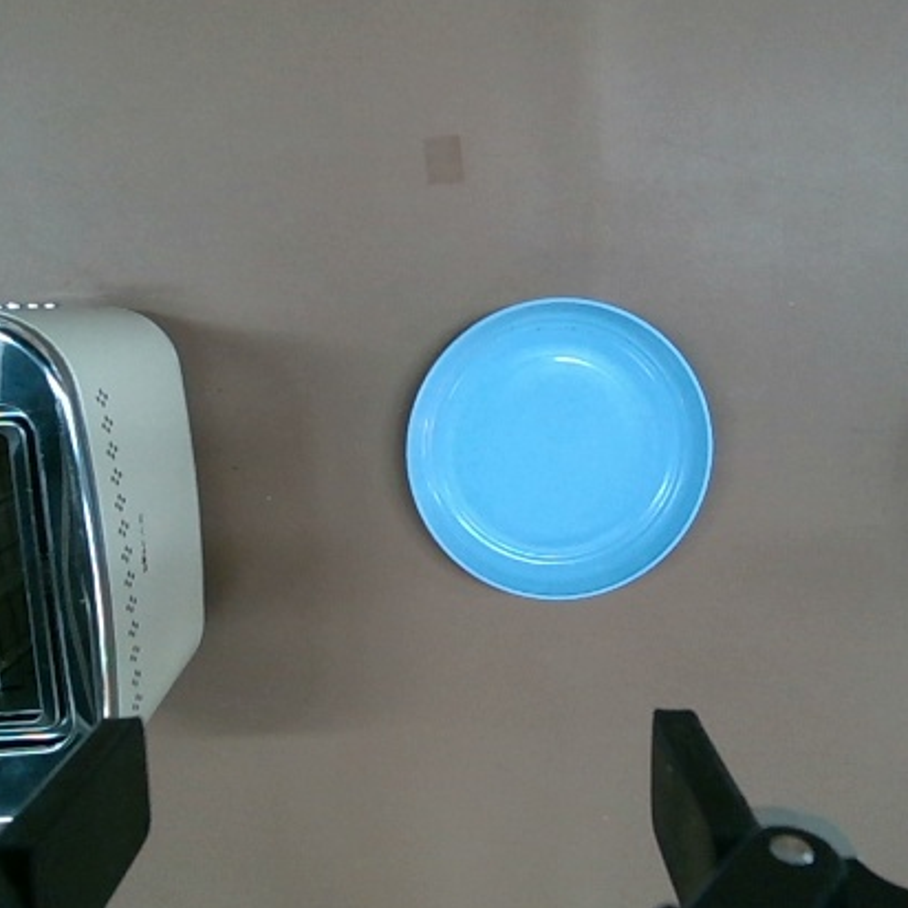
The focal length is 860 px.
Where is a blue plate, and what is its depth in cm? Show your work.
Pixel: (563, 422)
Edges: (408, 448), (712, 448)
Apparent size = 712 - 408 = 304 px
Physical size ≈ 19.9 cm
Distance = focal length * physical size / apparent size = 860 * 19.9 / 304 = 56.3 cm
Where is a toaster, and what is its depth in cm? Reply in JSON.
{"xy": [27, 422], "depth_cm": 38.1}
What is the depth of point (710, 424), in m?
0.555
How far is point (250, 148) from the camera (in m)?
0.544
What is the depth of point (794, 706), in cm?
60.6
